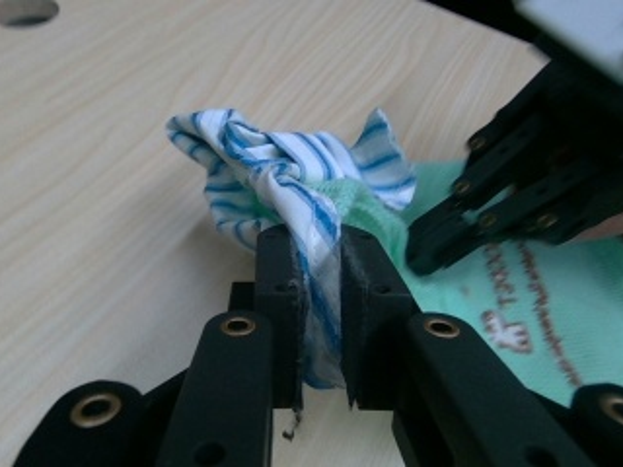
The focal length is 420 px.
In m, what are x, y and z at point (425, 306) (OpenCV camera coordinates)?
(0.054, 0.035, 0.206)

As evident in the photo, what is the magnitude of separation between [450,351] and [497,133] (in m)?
0.165

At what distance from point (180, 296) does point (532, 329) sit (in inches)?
6.73

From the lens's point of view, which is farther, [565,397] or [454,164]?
[454,164]

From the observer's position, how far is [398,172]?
17.1 cm

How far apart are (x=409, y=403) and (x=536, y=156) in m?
0.160

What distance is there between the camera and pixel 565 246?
24.6 cm

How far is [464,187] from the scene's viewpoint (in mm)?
203

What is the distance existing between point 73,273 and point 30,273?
1.9cm

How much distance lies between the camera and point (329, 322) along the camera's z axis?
96mm

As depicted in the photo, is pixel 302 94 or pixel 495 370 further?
pixel 302 94

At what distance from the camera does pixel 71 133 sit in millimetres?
239

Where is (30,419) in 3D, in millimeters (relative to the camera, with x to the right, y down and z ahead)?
(-109, 72, 154)

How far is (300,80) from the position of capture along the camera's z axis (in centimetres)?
30.5

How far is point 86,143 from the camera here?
237 millimetres

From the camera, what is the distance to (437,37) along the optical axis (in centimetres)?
37.1

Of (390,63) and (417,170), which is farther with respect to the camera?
(390,63)

